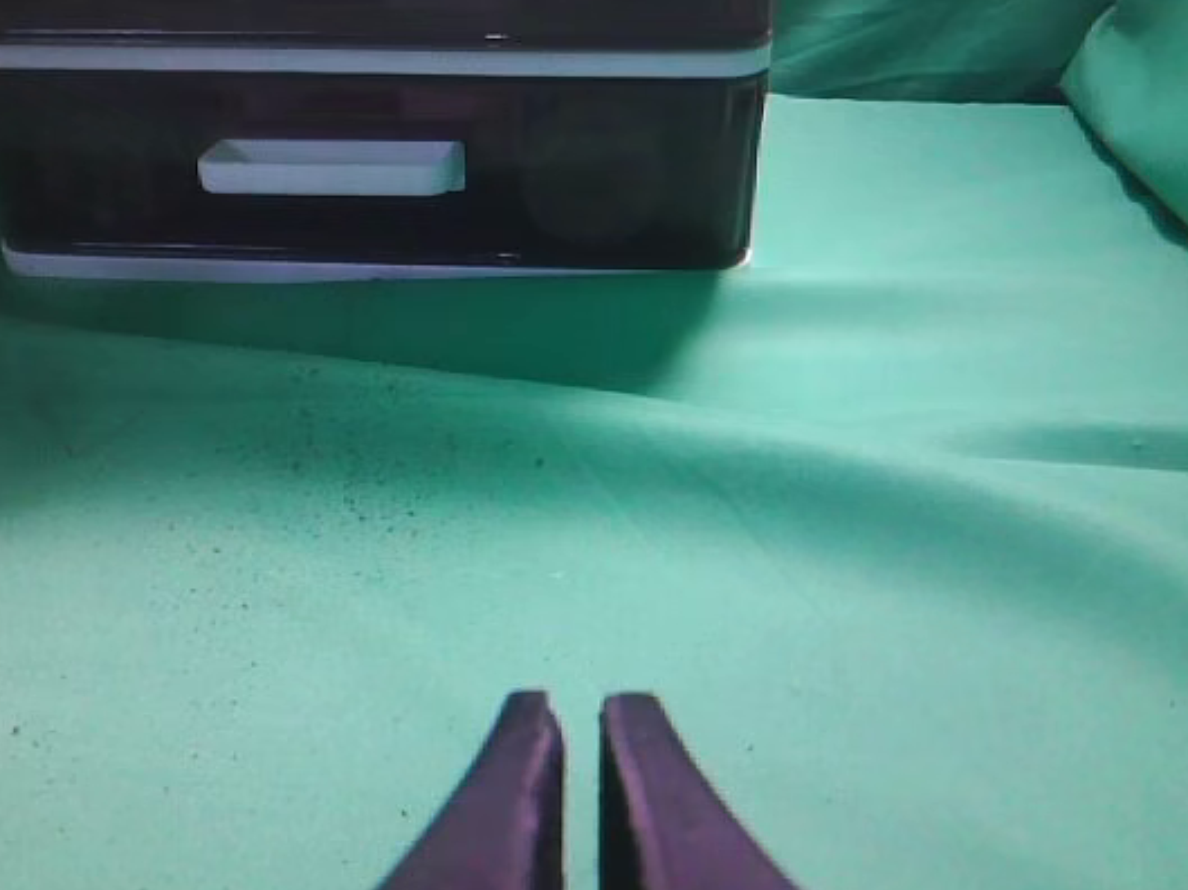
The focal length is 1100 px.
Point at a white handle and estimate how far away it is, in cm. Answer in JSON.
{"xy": [252, 167], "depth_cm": 39.4}
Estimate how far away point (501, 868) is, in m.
0.080
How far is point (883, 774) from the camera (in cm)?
24.6
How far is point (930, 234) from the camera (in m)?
0.465
